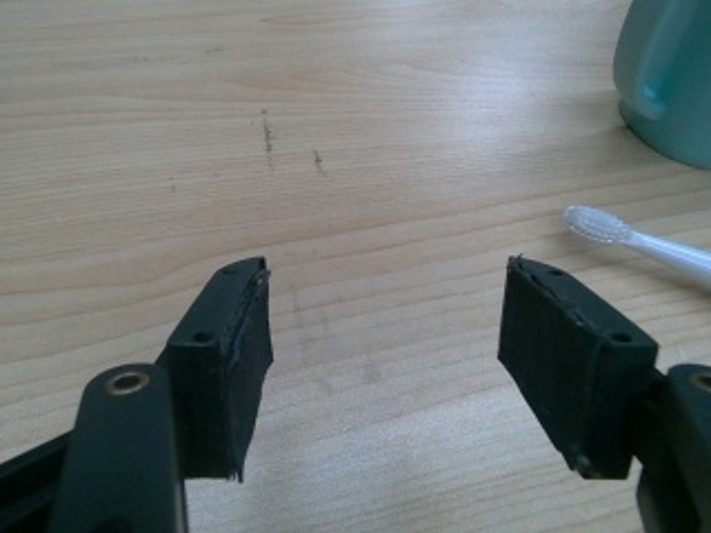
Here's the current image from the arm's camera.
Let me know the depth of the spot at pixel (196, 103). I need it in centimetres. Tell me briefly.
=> Its depth is about 23.0 cm.
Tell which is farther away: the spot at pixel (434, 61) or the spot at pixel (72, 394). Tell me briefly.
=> The spot at pixel (434, 61) is further away.
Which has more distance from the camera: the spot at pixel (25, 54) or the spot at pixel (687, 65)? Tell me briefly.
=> The spot at pixel (25, 54), by depth.
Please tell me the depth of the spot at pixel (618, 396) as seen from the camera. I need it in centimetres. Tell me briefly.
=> The depth is 7.4 cm.
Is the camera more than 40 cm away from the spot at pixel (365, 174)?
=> no
